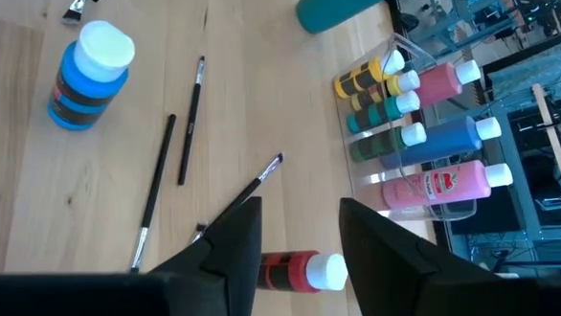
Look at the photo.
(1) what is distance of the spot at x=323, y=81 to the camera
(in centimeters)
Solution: 46.8 centimeters.
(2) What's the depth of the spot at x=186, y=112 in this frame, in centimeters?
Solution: 29.9 centimeters.
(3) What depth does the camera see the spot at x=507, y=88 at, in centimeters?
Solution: 331.3 centimeters.
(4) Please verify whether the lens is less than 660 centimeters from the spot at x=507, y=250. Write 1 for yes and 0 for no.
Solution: 1
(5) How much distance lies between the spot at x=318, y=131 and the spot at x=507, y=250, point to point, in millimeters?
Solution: 3459 millimeters.
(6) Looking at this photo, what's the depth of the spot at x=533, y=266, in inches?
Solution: 110.5 inches.
